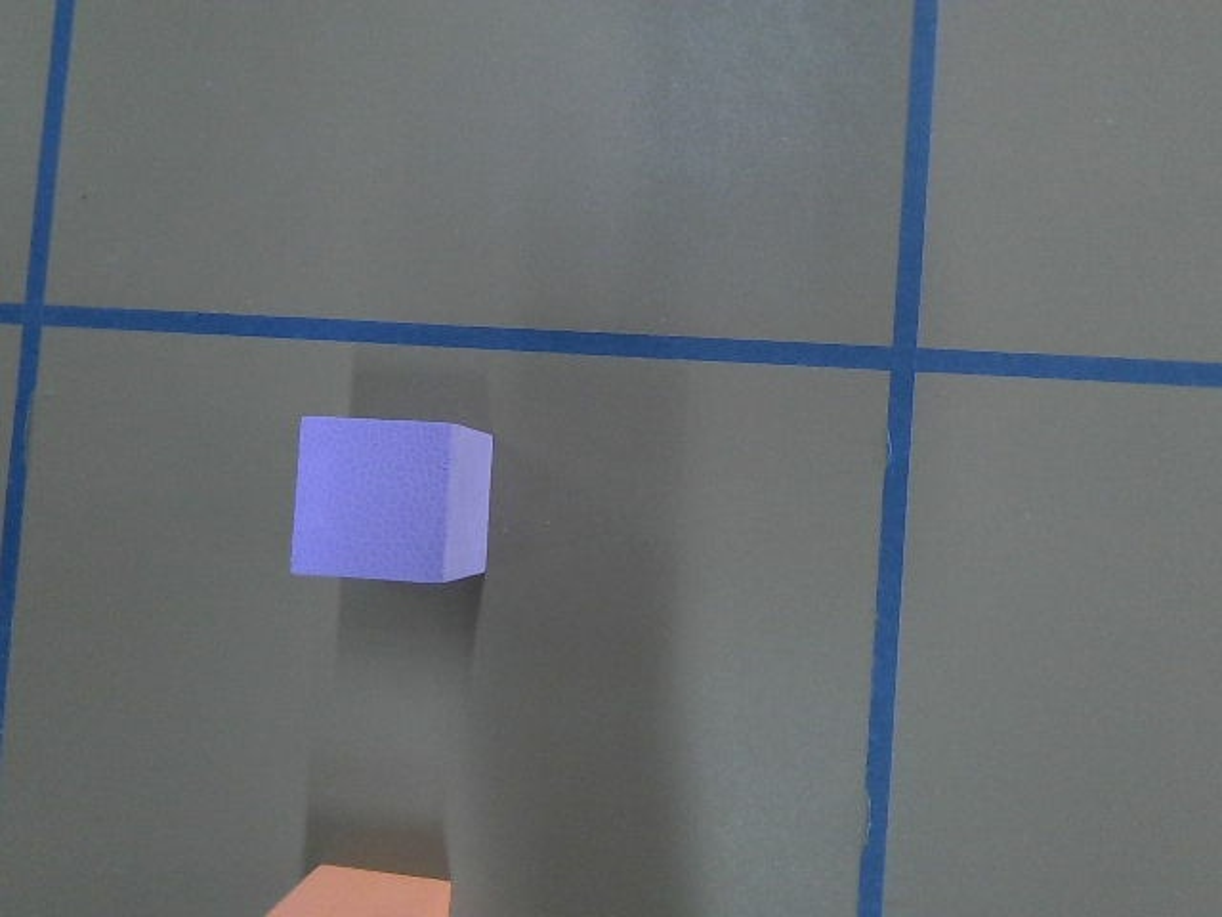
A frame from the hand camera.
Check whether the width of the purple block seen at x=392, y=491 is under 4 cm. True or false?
False
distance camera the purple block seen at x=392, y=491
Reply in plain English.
The range from the camera to the purple block seen at x=392, y=491 is 33.2 cm.
